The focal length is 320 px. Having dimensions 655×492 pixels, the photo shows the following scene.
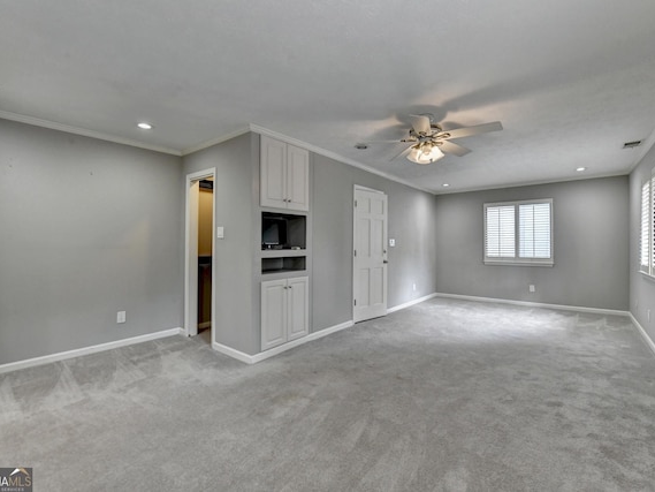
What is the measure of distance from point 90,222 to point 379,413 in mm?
3615

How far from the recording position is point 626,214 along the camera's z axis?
5.37 metres

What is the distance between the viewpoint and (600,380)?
9.55 feet

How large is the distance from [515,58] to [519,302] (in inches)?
217

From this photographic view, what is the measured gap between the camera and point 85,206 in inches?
140

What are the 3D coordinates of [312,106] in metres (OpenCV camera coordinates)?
(-0.14, -1.26, 2.87)

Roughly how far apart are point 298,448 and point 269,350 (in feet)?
5.36

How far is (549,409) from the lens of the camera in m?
2.41

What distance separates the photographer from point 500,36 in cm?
187

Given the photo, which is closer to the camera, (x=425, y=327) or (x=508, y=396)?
(x=508, y=396)

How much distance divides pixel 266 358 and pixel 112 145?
3.05 meters

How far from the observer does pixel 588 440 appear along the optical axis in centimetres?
204

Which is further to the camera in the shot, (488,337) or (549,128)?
(488,337)

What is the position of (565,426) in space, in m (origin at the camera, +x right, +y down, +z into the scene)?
(1.64, 1.24, 2.19)

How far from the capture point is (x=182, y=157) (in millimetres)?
4358

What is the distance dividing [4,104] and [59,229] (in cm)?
122

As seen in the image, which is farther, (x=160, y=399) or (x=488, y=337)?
(x=488, y=337)

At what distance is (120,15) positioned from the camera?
172 cm

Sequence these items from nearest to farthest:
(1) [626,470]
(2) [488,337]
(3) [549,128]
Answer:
(1) [626,470]
(3) [549,128]
(2) [488,337]

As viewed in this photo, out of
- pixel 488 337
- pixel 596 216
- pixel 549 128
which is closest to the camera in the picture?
pixel 549 128

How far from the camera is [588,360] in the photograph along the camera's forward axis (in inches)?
134

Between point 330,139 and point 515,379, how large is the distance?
10.3 ft

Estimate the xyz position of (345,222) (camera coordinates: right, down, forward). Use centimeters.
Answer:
(27, -34, 469)
